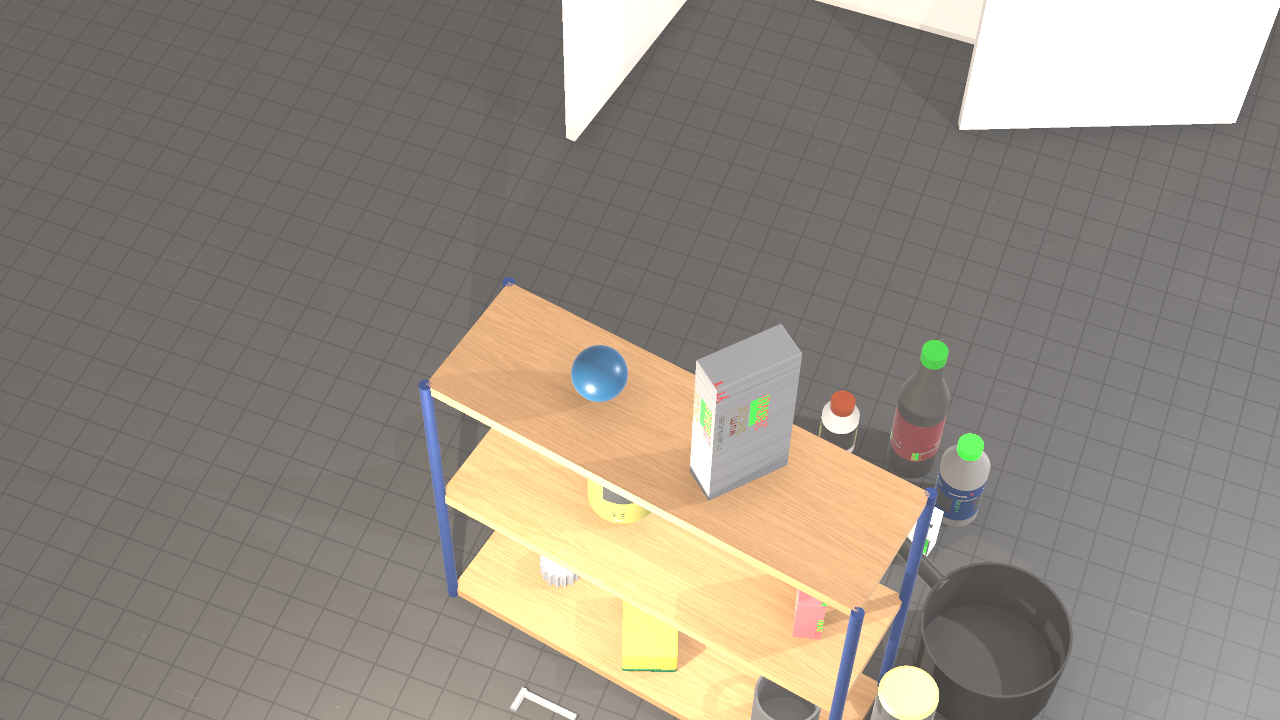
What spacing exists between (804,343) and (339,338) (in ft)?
1.966

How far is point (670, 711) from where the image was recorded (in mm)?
2271

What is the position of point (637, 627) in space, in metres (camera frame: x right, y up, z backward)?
(-0.003, -0.305, -2.278)

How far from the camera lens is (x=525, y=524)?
7.081 ft

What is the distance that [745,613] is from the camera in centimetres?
209.9

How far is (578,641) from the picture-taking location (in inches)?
91.06

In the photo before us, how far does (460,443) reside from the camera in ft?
8.148

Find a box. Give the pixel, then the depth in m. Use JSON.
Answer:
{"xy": [744, 411], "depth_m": 1.830}

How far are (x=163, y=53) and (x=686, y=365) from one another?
36.05 inches

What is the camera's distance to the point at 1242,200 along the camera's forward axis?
2.722 m

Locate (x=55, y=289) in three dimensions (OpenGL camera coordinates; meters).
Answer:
(-0.765, 0.092, -2.614)

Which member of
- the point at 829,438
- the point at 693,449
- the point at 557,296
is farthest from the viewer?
the point at 557,296

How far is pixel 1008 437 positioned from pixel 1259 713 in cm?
44.8

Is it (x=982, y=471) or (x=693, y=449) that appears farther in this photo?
(x=982, y=471)

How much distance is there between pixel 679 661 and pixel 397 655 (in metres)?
0.327

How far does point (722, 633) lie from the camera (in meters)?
2.086

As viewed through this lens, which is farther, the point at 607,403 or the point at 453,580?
the point at 453,580

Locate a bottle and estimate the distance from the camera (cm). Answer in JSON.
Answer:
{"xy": [920, 415], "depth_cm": 234.8}

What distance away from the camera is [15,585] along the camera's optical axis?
236.3cm
